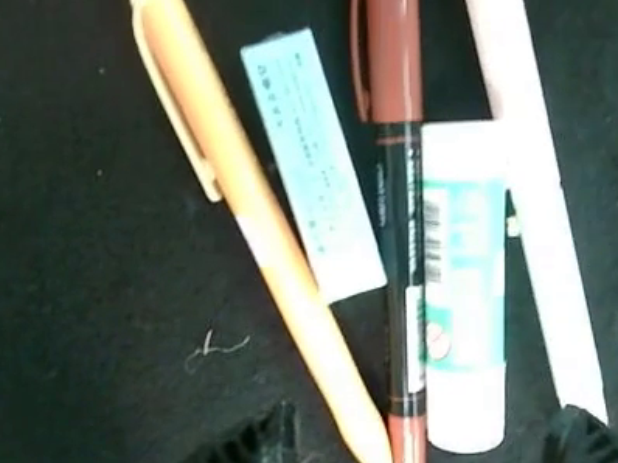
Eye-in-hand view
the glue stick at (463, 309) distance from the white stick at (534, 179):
4.0 centimetres
